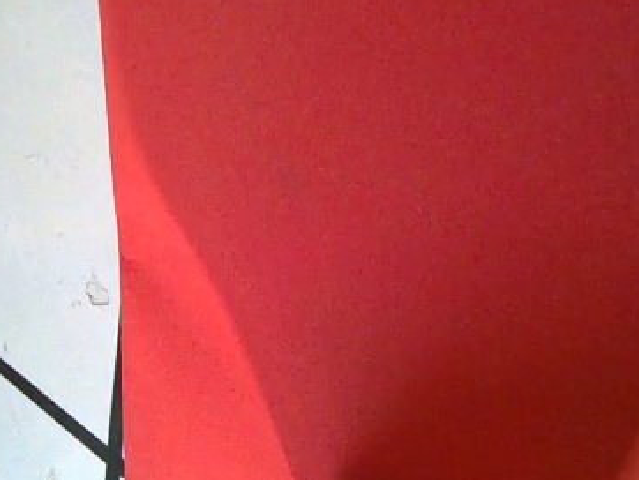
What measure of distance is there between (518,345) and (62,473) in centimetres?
10.3

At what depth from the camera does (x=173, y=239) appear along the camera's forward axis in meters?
0.10

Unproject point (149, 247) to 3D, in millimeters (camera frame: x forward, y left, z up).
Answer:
(106, 26, -1)

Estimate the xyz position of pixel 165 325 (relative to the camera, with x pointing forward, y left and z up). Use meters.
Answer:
(0.107, 0.024, -0.013)

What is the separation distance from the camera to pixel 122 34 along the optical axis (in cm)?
10.2

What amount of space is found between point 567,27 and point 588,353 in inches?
1.23

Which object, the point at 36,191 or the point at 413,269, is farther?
the point at 36,191

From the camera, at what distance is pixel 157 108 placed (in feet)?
0.33

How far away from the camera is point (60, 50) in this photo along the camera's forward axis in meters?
0.11

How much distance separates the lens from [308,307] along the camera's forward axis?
0.09 m

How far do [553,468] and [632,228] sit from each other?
0.03 m

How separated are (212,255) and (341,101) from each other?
30mm

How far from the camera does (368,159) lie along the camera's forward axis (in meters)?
0.08

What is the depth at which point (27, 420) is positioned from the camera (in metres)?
0.14

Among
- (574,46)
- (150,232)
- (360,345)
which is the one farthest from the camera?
(150,232)

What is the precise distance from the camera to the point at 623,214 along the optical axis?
6.4 centimetres

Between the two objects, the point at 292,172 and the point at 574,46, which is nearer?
the point at 574,46

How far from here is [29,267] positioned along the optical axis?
0.13 metres

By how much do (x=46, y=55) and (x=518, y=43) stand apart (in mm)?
81

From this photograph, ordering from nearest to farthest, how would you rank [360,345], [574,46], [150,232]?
1. [574,46]
2. [360,345]
3. [150,232]

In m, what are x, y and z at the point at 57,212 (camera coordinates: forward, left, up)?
(0.121, 0.046, 0.005)

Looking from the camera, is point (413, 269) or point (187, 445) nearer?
point (413, 269)

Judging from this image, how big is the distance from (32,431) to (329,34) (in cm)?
10.6
